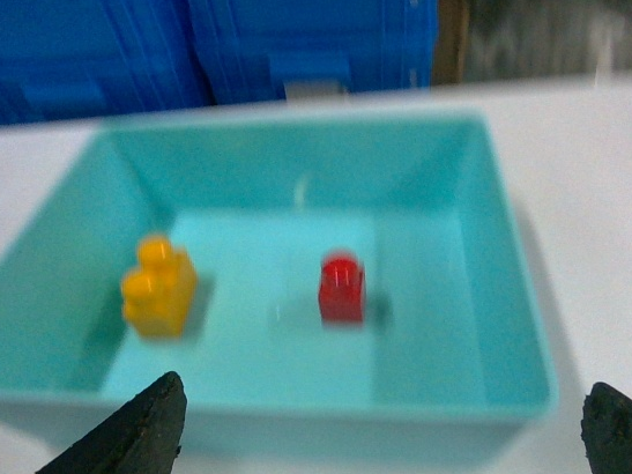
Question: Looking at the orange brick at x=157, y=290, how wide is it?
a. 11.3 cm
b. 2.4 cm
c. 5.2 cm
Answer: c

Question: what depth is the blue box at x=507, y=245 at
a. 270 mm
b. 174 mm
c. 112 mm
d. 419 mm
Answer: a

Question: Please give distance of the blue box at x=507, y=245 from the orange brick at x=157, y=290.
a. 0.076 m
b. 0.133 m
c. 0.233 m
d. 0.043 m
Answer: c

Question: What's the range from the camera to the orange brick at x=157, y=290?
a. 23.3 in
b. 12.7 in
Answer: b

